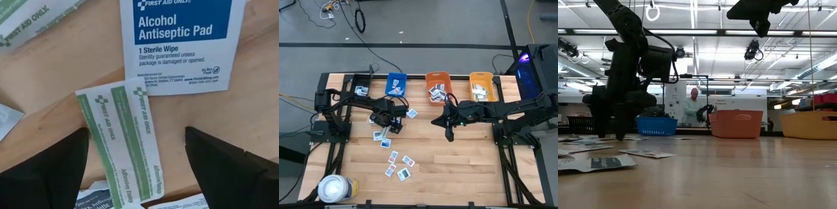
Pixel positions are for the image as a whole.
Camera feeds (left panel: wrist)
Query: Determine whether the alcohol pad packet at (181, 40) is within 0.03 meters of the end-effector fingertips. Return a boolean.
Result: False
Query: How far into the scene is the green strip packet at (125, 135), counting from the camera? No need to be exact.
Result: Measured from the camera, the green strip packet at (125, 135) is 0.11 meters away.
